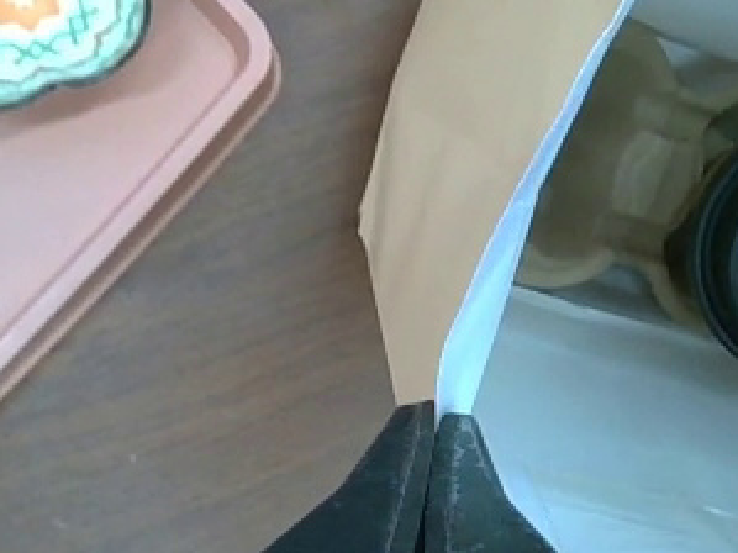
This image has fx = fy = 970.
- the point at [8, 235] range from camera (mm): 370
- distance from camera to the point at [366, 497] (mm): 105
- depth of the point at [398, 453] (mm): 120
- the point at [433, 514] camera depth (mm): 98
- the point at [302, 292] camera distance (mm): 397
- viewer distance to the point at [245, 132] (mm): 394
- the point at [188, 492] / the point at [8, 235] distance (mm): 119
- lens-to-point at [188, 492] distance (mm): 390
